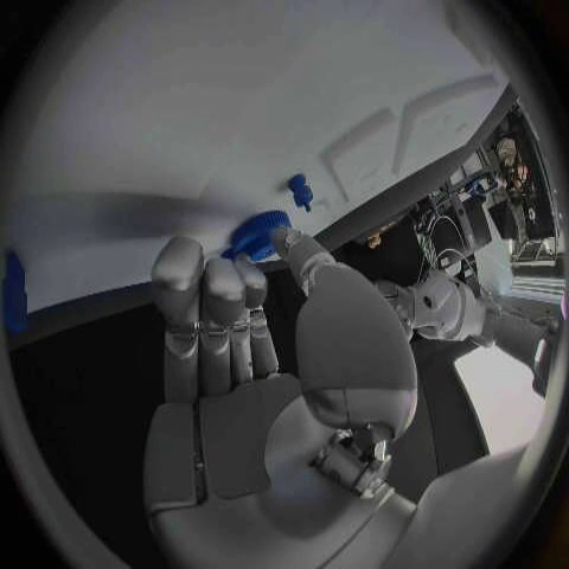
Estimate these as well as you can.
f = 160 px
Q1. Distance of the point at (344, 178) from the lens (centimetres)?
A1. approx. 11.3 cm

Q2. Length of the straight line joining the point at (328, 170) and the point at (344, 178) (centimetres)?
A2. approx. 1.6 cm

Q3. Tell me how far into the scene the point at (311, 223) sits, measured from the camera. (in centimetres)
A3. approx. 20.6 cm

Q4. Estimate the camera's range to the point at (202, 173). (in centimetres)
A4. approx. 6.3 cm

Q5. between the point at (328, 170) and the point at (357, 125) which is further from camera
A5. the point at (328, 170)

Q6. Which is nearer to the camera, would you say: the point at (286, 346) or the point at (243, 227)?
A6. the point at (243, 227)

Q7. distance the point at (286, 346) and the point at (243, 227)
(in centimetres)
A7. approx. 80.2 cm

